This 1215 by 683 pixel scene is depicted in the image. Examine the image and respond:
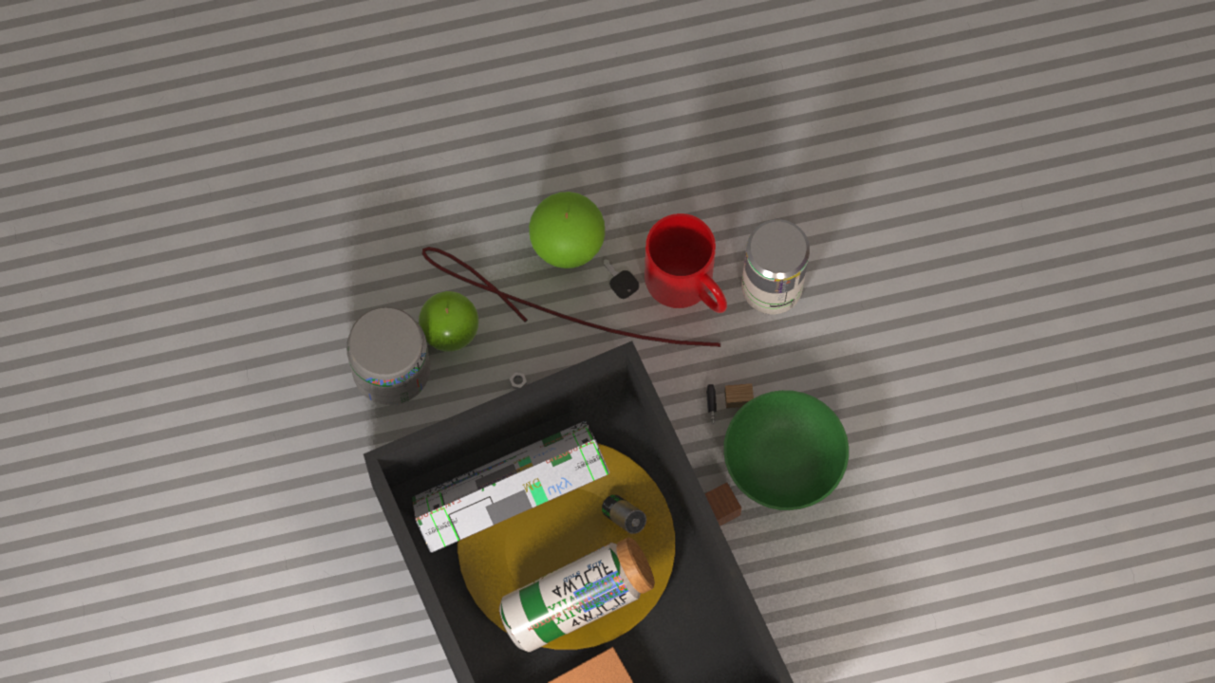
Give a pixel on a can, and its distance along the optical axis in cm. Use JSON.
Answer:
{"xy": [775, 267], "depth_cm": 302.2}

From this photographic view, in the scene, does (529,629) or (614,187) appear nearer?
(529,629)

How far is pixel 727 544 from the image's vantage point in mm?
2930

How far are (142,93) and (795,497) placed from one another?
0.850 metres

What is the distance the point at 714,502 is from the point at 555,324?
0.877 ft

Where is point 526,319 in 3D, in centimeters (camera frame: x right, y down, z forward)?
(-8.7, -2.4, 312.8)

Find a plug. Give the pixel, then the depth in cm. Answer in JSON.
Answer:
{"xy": [711, 401], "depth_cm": 309.3}

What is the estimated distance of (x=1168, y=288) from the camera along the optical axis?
314.5 centimetres

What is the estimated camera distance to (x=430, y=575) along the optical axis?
9.971 feet

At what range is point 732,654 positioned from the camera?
3013 mm

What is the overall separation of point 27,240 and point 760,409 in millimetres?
817

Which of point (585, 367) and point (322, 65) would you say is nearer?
point (585, 367)

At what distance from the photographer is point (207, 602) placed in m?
3.032

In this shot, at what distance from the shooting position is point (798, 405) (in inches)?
120.94

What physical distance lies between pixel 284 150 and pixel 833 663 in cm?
82.2

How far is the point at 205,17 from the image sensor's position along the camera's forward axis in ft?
10.648

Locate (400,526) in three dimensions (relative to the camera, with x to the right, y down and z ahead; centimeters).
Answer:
(-20.9, 18.7, 293.5)

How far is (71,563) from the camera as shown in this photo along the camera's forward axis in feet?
9.992

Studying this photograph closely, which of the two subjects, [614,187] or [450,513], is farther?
[614,187]
